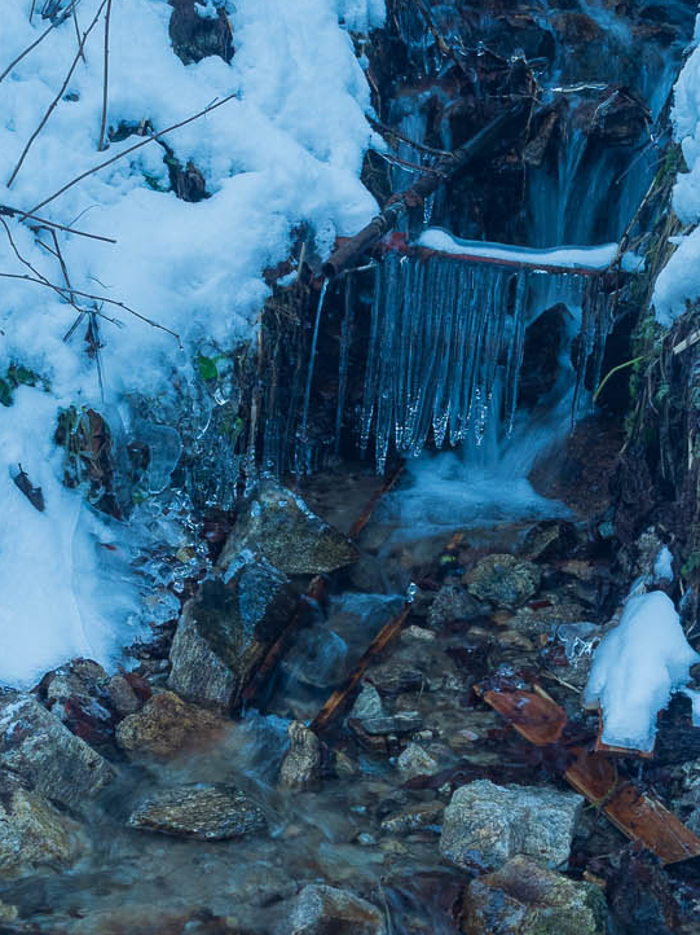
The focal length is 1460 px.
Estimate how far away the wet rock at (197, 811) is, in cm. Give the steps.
Endpoints: (127, 820), (267, 820)
Physical size ≈ 37.4 cm
Size in the image = 267 − 127 = 140 px
Distance = focal length × physical size / size in the image = 1460 × 37.4 / 140 = 390.0 cm
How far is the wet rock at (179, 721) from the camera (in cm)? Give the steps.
Endpoints: (118, 748), (217, 709)
Physical size ≈ 30.1 cm
Size in the image = √((217 − 118)² + (748 − 709)²) = 106 px
Distance = focal length × physical size / size in the image = 1460 × 30.1 / 106 = 414.6 cm
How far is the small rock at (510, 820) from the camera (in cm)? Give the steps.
Endpoints: (441, 826), (575, 826)
Physical size ≈ 35.1 cm
Size in the image = 575 − 441 = 134 px
Distance = focal length × physical size / size in the image = 1460 × 35.1 / 134 = 382.4 cm
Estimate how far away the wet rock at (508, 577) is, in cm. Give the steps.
Endpoints: (463, 580), (542, 580)
Physical size ≈ 26.1 cm
Size in the image = 542 − 463 = 79 px
Distance = focal length × physical size / size in the image = 1460 × 26.1 / 79 = 482.4 cm
